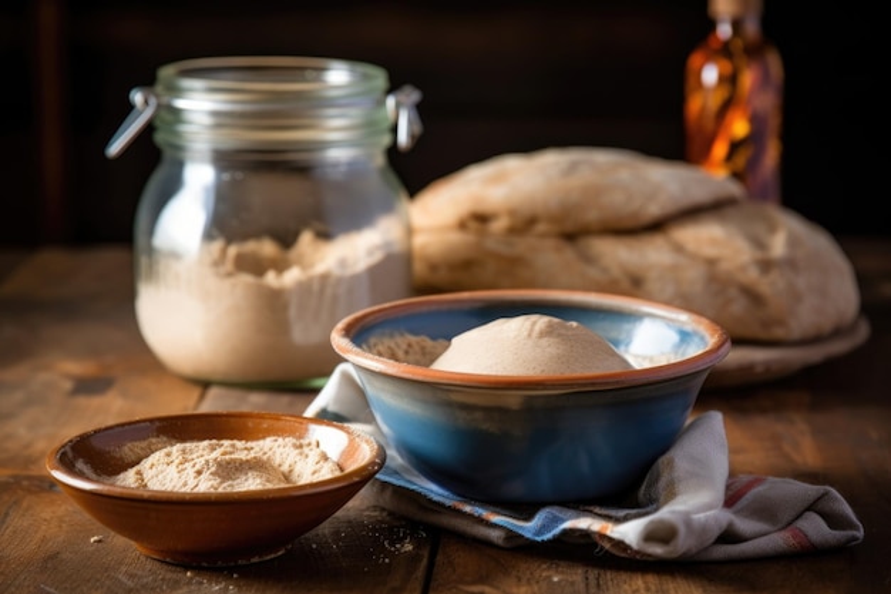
In camera coordinates, the blue ceramic bowl at pixel (534,409) has a depth of 35.1 inches.
From the lens, the spot at (767,362) is about 45.5 inches away.
The white cloth at pixel (644,517) sits 34.7 inches from the camera.
Looking through the camera, the small brown clay bowl at pixel (214,509) is about 33.5 inches away.
The distance from the camera to the glass jar at pixel (266,211) comes out to 45.4 inches.
